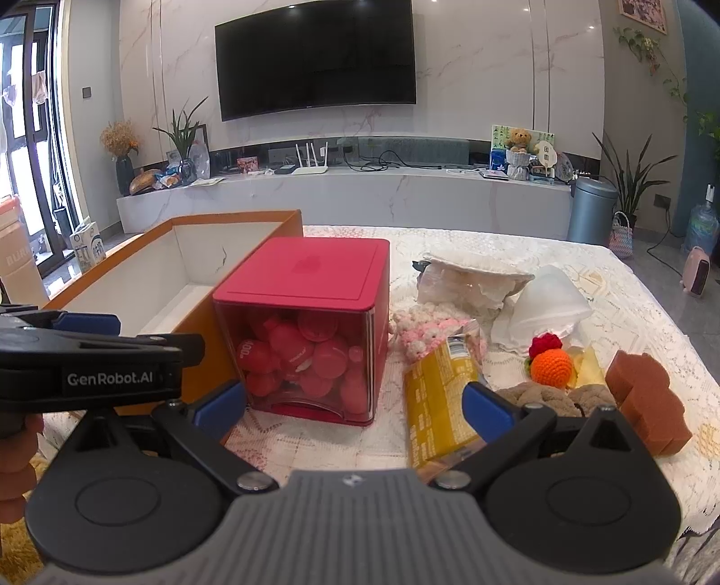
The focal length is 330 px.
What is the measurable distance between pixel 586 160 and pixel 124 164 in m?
3.19

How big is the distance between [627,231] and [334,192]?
1.67 m

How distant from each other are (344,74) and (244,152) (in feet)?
2.79

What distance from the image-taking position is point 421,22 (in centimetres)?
134.4

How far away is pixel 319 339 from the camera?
24.4 cm

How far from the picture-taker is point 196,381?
0.751 ft

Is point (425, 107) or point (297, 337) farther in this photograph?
point (425, 107)

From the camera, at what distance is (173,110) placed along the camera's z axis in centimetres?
184.2

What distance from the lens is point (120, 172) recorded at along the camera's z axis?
6.450 feet

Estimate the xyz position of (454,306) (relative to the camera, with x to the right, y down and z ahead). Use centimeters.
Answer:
(10.7, 0.4, 35.8)

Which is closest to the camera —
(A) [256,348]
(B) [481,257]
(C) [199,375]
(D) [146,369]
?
(D) [146,369]

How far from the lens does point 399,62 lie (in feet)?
4.71

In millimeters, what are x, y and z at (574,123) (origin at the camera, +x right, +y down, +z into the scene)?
(1280, -1046, 1451)

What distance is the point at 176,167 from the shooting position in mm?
1974

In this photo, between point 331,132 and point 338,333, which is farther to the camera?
point 331,132

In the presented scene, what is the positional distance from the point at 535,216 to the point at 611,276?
1303 millimetres

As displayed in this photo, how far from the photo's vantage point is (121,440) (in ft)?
0.20

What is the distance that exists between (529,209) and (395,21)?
1244 mm

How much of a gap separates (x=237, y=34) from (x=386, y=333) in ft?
6.93

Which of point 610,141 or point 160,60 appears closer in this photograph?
point 610,141

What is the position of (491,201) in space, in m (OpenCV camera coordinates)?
(0.711, -0.533, 1.611)

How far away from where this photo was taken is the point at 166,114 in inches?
73.39

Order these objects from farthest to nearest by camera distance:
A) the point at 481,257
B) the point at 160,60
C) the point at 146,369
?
the point at 160,60
the point at 481,257
the point at 146,369
